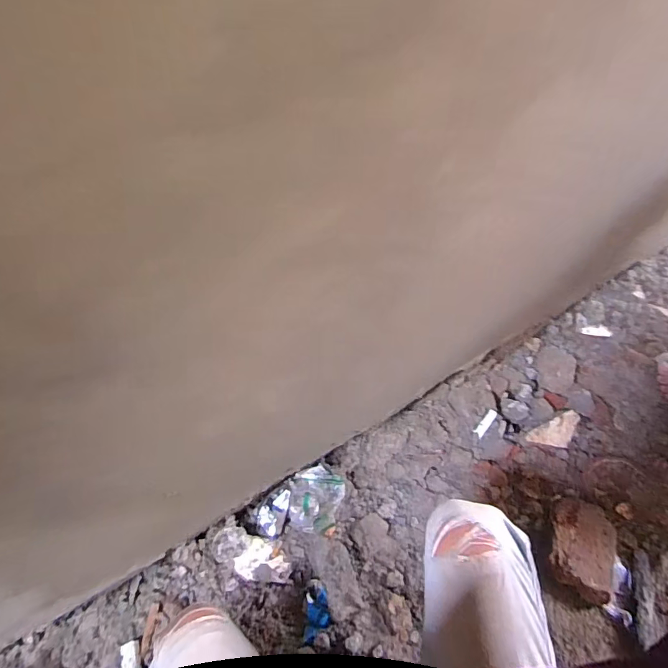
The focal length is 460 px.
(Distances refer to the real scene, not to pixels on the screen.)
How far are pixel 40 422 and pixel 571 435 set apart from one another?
1.001m

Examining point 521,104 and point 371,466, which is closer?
point 521,104

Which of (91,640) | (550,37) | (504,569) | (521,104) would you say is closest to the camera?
(550,37)

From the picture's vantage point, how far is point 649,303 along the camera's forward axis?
3.856 ft

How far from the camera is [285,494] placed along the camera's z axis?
0.892 meters

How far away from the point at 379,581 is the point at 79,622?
53.7 centimetres

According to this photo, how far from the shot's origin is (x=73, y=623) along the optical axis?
816 millimetres

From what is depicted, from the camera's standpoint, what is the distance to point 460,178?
1.321 feet

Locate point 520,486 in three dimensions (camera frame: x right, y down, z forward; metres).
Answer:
(0.380, 0.310, 0.944)

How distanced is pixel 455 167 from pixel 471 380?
0.712 metres

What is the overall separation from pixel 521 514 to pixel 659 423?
1.312 feet

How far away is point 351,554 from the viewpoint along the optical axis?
873mm

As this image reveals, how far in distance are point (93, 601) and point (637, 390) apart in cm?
121.1

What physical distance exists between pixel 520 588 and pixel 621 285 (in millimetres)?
884

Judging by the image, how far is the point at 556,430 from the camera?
3.282ft

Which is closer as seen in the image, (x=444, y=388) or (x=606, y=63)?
(x=606, y=63)

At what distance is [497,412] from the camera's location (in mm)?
1009

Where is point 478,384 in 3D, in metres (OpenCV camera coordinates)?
(0.319, 0.112, 1.025)

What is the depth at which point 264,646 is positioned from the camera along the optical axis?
812 millimetres

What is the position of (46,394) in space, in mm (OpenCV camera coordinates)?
(-204, 43, 329)

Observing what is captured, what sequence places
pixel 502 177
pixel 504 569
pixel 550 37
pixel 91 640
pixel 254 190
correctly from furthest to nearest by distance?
pixel 91 640
pixel 504 569
pixel 502 177
pixel 550 37
pixel 254 190

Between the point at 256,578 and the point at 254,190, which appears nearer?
the point at 254,190

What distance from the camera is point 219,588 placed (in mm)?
868
